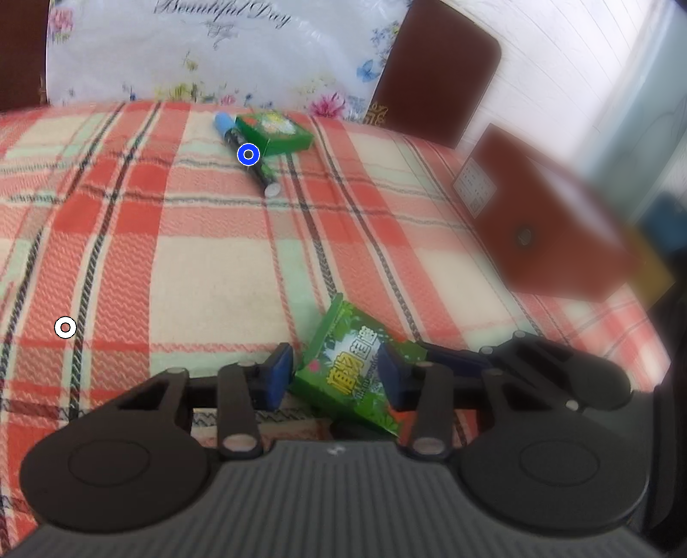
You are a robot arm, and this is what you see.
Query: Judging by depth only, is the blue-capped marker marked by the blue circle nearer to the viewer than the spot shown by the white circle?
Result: Nope.
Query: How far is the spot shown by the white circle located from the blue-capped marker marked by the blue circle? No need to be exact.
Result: 20 cm.
